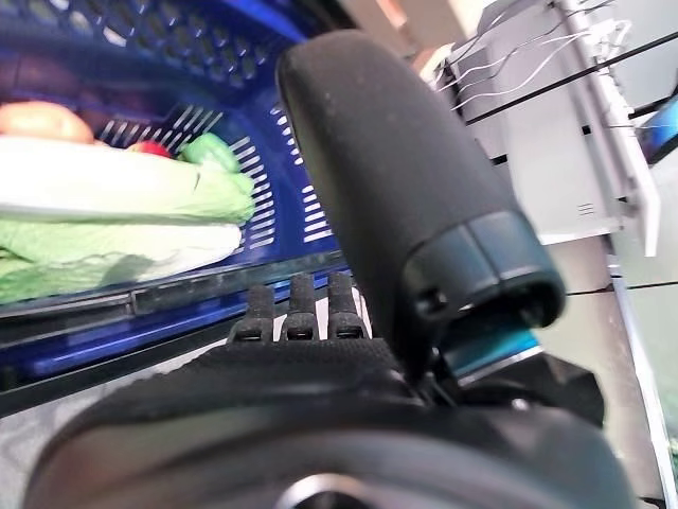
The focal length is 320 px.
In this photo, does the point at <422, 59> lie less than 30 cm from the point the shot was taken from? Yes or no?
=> no
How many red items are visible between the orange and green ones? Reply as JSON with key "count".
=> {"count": 1}
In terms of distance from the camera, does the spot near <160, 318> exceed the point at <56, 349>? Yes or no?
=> yes
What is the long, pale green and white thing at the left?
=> It is a leafy vegetable that looks like Chinese cabbage.
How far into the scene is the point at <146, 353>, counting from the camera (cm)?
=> The point at <146, 353> is at a depth of 18.2 cm.
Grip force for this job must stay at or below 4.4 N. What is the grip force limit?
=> The grip force limit is 4.4 N.
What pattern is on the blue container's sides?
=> Its sides have rows of slots and holes cut through them.
